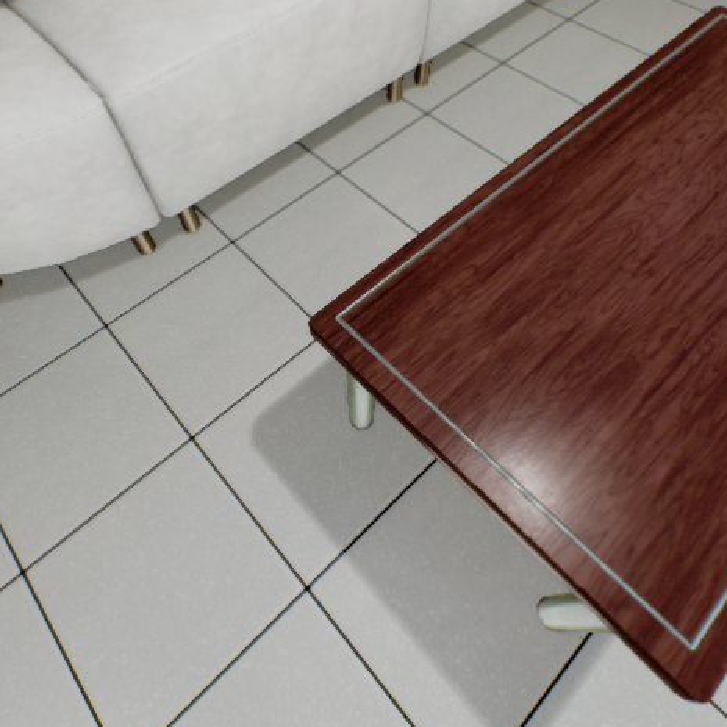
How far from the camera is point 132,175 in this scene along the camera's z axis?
1352 mm

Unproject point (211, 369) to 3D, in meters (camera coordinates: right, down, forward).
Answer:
(-0.46, 0.01, 1.50)

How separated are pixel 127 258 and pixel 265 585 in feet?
3.79

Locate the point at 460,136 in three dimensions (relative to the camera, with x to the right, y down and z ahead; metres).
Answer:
(0.39, -0.92, 1.96)

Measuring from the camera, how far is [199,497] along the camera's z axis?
134 cm

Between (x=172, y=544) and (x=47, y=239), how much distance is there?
3.00ft

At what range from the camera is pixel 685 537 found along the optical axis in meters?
0.80

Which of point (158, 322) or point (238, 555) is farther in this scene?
point (158, 322)

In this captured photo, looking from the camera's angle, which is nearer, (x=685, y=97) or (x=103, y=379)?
(x=685, y=97)

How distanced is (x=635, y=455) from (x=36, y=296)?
1751mm

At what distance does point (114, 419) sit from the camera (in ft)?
4.67

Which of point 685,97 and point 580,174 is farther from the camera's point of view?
point 685,97

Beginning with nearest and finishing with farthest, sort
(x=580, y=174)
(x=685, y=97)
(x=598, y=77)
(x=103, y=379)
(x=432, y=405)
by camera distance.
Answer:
1. (x=432, y=405)
2. (x=580, y=174)
3. (x=685, y=97)
4. (x=103, y=379)
5. (x=598, y=77)

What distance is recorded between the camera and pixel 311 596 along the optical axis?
49.0 inches

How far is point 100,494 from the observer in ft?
4.38

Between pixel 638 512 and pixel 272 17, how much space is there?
1.48m

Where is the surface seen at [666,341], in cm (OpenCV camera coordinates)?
(55, -5, 95)

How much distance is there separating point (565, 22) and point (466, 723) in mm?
2775

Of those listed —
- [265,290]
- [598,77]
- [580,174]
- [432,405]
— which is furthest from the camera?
[598,77]

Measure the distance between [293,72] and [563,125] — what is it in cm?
83

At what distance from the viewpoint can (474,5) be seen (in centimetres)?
188

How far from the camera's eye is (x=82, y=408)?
4.72ft

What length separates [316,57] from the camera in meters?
1.51
